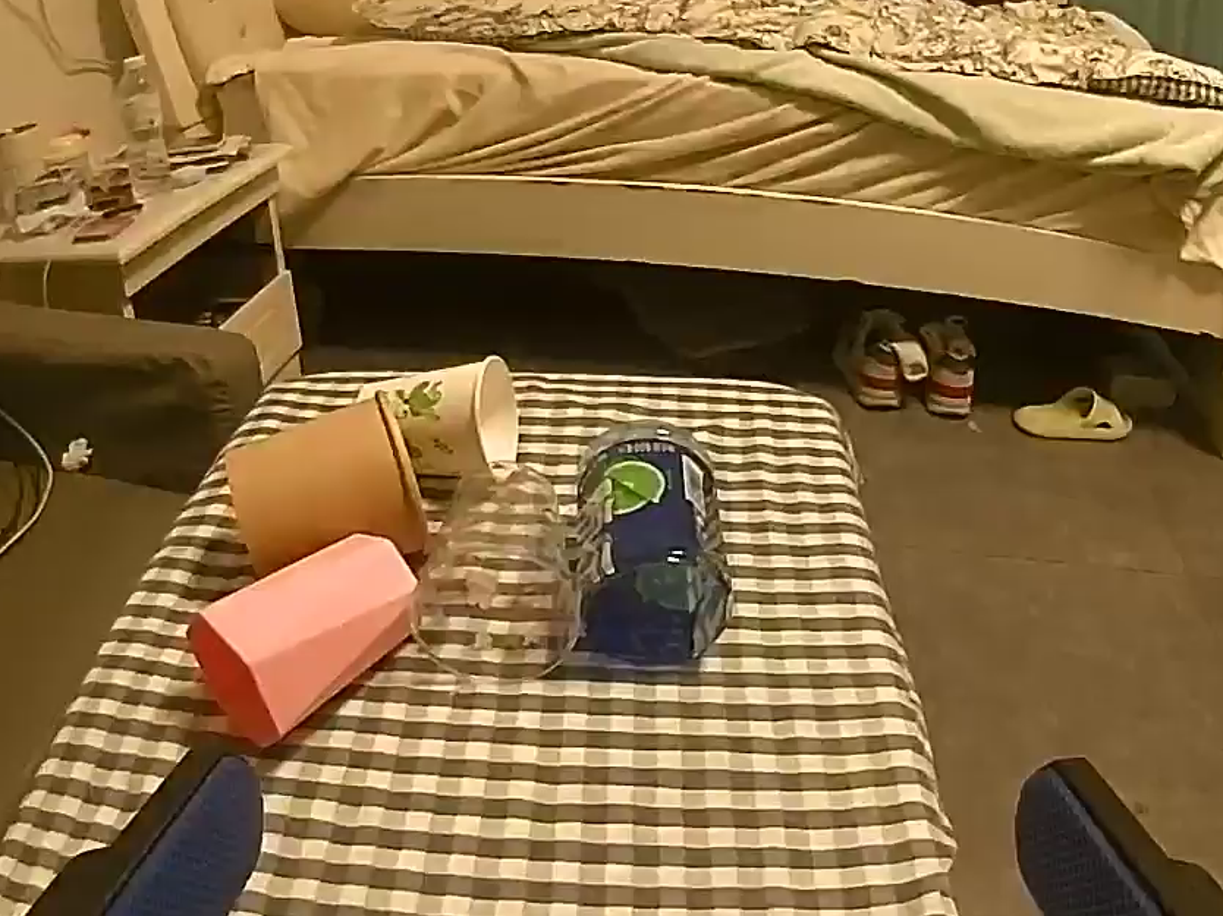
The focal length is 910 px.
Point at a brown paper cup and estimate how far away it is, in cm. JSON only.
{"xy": [324, 488], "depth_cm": 41.1}
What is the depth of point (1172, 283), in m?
1.342
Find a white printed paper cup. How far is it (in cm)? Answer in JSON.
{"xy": [449, 415], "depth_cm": 48.3}
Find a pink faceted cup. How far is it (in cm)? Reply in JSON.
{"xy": [305, 635], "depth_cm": 35.1}
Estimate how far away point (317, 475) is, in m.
0.411
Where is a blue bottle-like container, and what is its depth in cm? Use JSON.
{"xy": [654, 562], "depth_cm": 38.5}
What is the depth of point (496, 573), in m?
0.462
